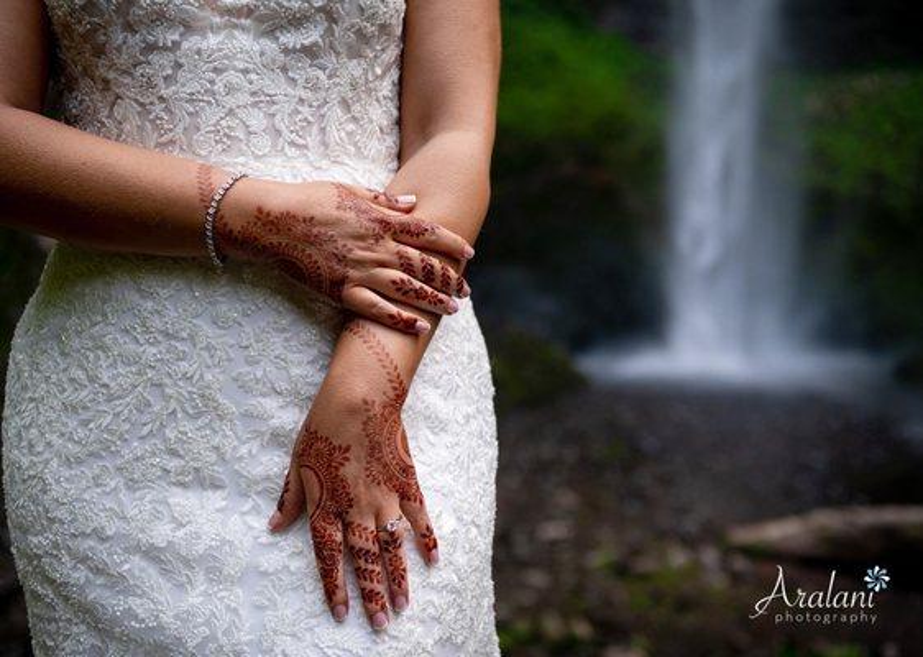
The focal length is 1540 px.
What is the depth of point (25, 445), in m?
1.145
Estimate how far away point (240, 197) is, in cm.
105.4
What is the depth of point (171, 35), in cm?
108.3
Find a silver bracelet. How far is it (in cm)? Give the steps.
Location: (212, 219)
Endpoints: (215, 268), (232, 174)
Size in pixels = sqrt((232 - 215)^2 + (268 - 174)^2) = 96 px
Actual size ≈ 6.5 cm
Distance = focal length * actual size / size in pixels = 1540 * 6.5 / 96 = 104.3 cm
